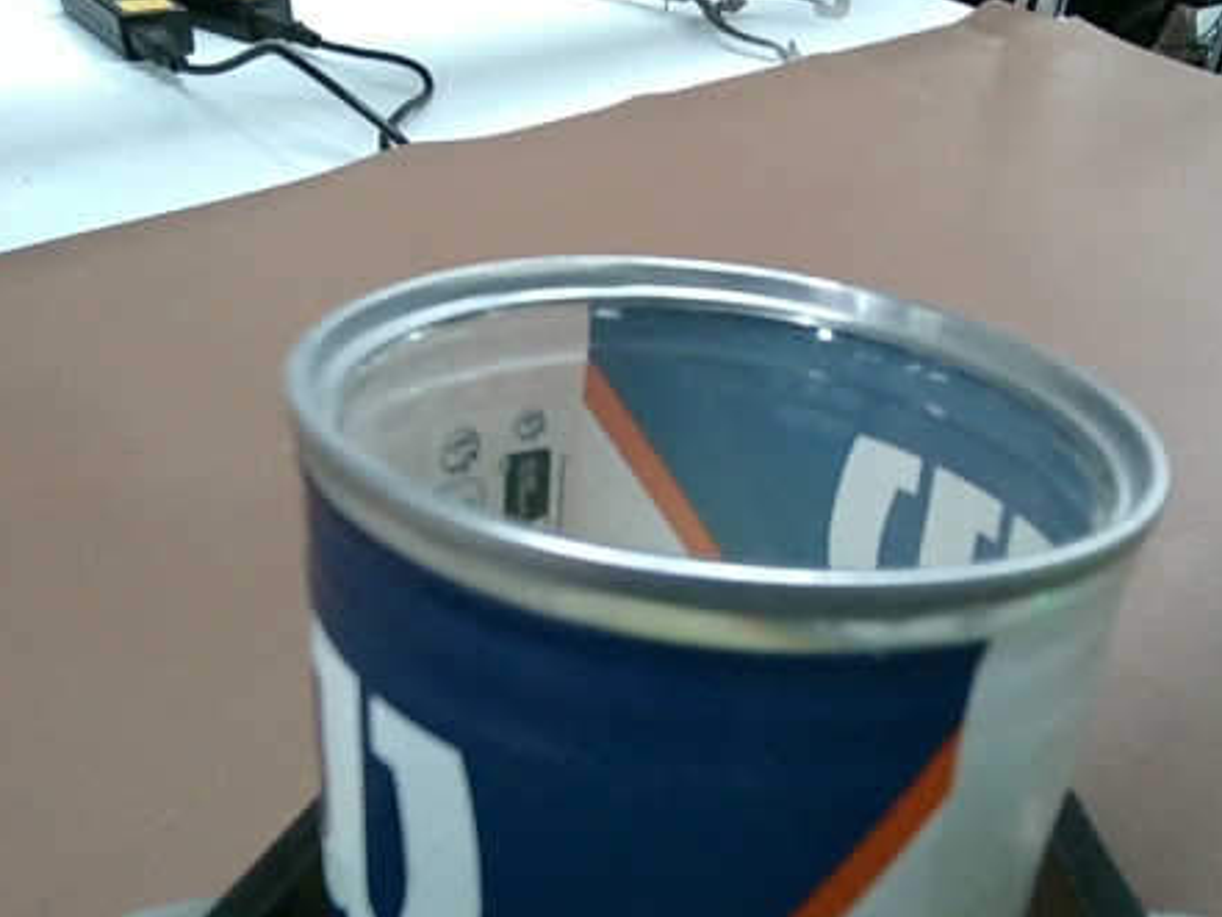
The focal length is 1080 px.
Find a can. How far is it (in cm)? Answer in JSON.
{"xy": [719, 572], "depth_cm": 8.9}
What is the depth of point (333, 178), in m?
0.579
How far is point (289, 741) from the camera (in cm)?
30.1
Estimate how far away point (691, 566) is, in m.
0.089
